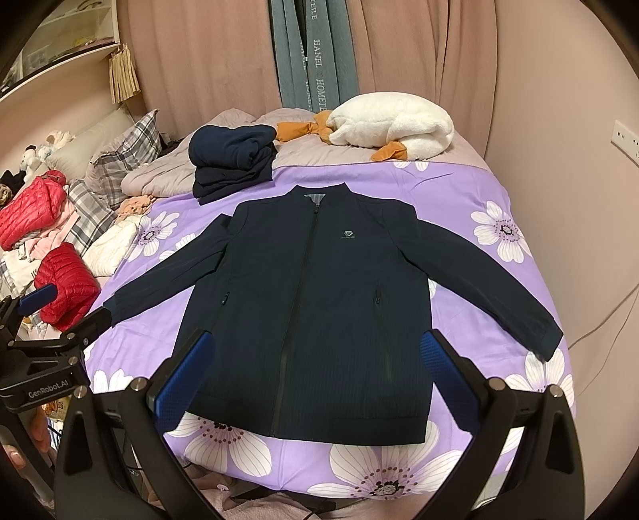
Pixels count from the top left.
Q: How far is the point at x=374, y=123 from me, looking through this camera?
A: around 73.4 centimetres
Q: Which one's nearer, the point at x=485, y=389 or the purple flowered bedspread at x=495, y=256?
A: the point at x=485, y=389
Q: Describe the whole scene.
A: A dark zip-front jacket is spread out on a bed with a purple, flower-patterned cover, and black grippers with blue pads reach in from the lower part of the view. Folded dark clothes and a white fluffy item with orange-brown parts sit toward the back of the bed. Red puffy items and plaid pillows are piled on the left, with pinkish-beige curtains behind.
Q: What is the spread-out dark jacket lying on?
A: A purple floral bed cover
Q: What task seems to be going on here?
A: A garment laid out flat seems to be getting folded with grippers.
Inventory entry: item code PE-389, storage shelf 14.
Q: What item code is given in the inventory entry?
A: PE-389
